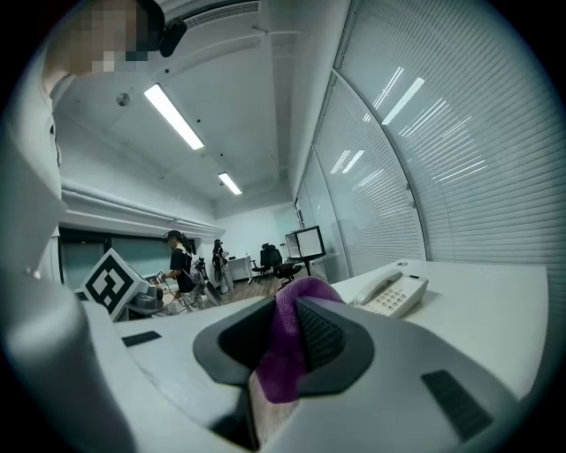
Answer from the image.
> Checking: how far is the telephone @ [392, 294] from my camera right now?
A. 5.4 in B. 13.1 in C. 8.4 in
B
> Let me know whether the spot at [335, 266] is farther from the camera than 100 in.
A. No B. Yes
A
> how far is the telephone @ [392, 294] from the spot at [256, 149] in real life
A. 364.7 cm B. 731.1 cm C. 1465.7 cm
A
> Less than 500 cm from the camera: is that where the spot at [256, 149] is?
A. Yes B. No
A
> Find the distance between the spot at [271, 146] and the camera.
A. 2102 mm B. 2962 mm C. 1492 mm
B
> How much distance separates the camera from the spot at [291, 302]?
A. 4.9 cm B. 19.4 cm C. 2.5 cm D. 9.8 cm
D
